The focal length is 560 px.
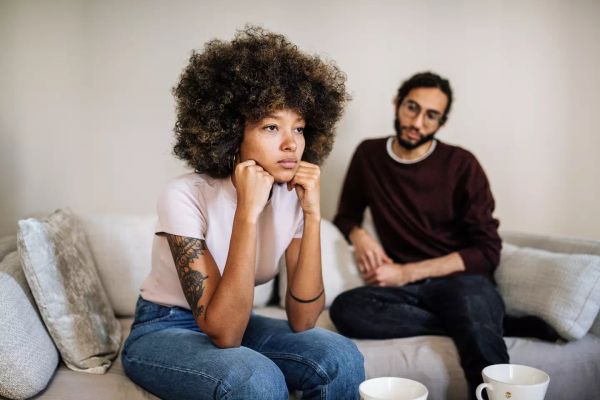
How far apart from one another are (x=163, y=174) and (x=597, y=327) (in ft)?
5.70

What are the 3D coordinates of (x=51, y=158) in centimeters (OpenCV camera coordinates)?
(-102, -17, 230)

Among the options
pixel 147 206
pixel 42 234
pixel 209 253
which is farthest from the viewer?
pixel 147 206

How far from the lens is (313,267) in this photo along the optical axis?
1339 millimetres

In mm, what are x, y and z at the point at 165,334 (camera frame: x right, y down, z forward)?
(-301, 301, 1253)

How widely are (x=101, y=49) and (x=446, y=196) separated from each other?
59.8 inches

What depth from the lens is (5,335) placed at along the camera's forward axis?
1206 millimetres

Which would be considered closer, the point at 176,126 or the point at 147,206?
the point at 176,126

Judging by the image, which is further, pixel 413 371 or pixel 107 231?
pixel 107 231

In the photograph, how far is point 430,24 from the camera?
8.29 feet

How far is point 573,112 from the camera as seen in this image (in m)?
2.54

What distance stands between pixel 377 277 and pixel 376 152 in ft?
1.68

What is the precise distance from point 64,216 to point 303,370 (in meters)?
1.01

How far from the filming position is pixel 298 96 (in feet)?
4.21

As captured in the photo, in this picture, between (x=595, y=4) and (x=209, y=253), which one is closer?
(x=209, y=253)

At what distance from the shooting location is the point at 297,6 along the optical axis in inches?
97.0

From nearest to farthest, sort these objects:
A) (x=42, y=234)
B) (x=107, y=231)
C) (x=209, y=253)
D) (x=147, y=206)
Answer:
1. (x=209, y=253)
2. (x=42, y=234)
3. (x=107, y=231)
4. (x=147, y=206)

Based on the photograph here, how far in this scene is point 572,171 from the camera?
2.55 meters

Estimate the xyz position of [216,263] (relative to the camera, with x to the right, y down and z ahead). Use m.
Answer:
(-0.19, 0.14, 1.28)

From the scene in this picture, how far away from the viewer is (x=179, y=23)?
238 cm

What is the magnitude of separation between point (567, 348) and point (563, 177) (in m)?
1.10

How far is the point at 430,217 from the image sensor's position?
2.10 m

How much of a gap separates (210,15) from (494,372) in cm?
189
